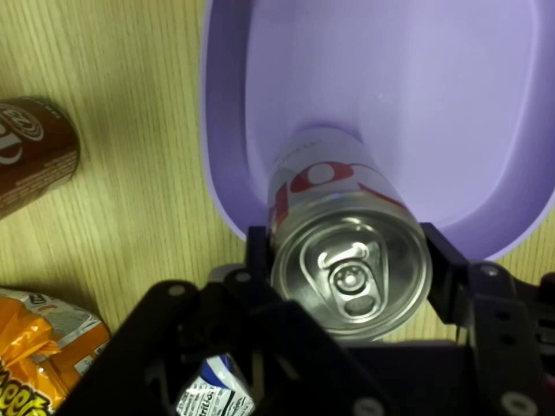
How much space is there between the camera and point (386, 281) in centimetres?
14.9

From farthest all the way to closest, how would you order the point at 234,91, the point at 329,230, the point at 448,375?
the point at 234,91
the point at 329,230
the point at 448,375

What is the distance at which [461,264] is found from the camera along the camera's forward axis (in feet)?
0.43

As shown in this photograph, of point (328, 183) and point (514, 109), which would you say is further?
point (514, 109)

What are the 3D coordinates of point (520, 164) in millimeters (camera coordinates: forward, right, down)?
(236, 133, -24)

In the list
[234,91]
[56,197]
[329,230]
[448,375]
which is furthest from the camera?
[56,197]

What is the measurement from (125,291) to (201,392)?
9.0cm

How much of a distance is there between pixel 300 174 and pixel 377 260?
5.0cm

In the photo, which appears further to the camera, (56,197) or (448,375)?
(56,197)

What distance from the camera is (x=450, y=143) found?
0.783 ft

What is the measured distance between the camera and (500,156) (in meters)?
0.24

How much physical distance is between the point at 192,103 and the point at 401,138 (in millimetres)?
120

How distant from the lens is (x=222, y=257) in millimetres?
273

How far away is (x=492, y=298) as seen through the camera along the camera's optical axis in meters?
0.10

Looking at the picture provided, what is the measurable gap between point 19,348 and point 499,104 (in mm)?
295

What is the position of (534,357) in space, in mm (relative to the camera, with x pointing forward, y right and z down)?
(81, 48, 28)

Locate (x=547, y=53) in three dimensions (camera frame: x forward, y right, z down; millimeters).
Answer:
(217, 136, -78)

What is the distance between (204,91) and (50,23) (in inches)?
4.05

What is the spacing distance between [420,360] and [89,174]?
9.03 inches

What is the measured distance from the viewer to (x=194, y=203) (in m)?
0.26

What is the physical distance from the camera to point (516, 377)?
7.6 centimetres

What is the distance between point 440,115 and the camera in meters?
0.23

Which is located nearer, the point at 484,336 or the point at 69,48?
the point at 484,336
